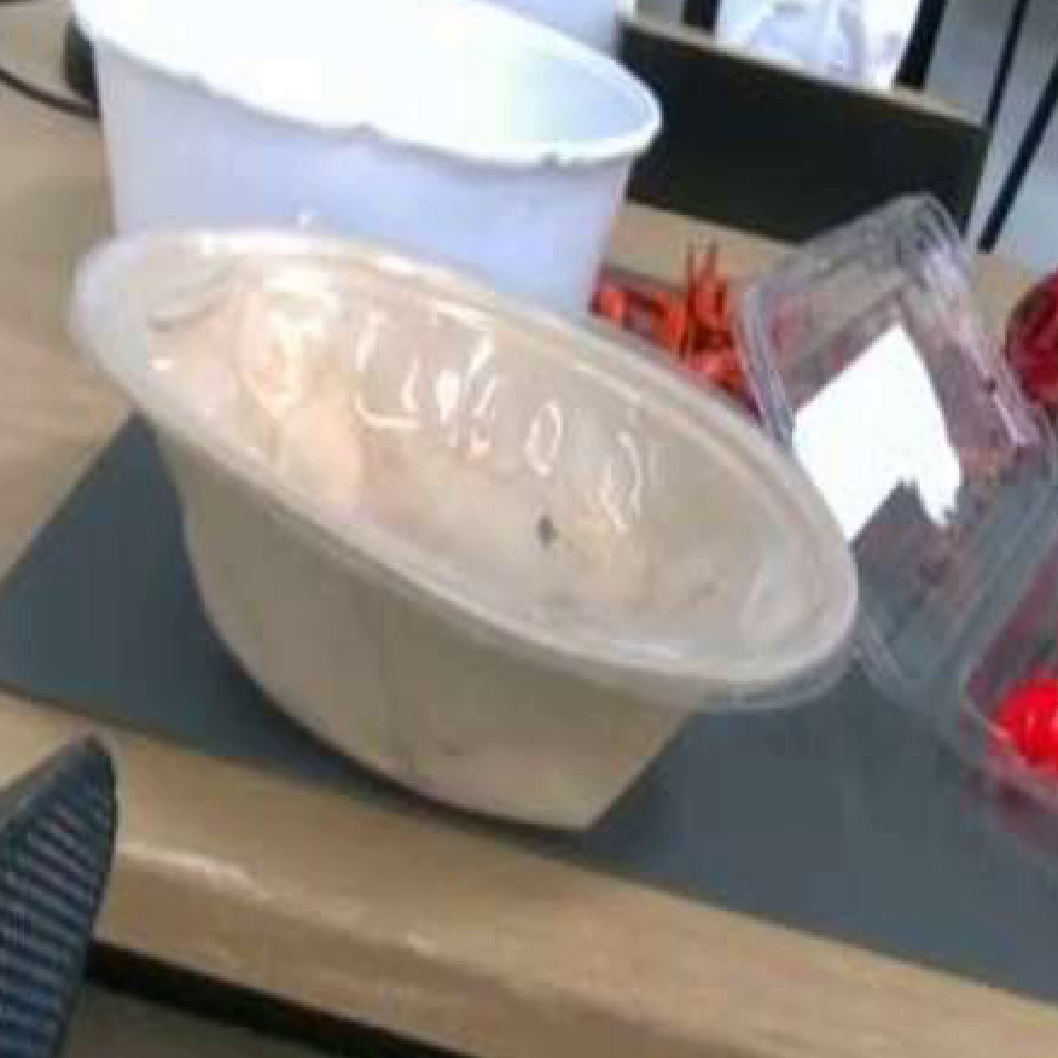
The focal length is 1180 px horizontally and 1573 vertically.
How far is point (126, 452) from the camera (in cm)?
36.8
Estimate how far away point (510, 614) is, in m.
0.221
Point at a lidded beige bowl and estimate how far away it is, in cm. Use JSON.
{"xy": [450, 501], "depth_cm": 33.2}
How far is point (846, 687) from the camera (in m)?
0.355
